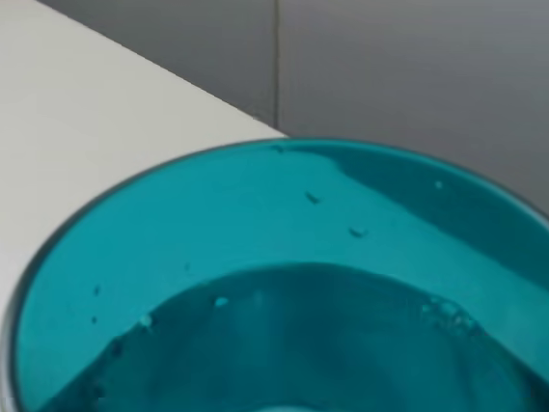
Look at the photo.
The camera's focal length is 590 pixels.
Query: Which one is more in the foreground, the spot at (43,117) or the spot at (0,47)?
Result: The closer one is the spot at (43,117).
Query: Which one is more in the foreground, the spot at (40,69) or the spot at (68,172)?
Result: The closer one is the spot at (68,172).
Query: Which one is more in the foreground, the spot at (26,253) or the spot at (45,42)?
Result: The closer one is the spot at (26,253).
Query: The spot at (45,42) and the spot at (68,172): distance in mm?
Result: Somewhere around 142 millimeters.
Query: I'm checking: the spot at (41,103) further than 140 millimeters from the camera? True or false?
Result: True
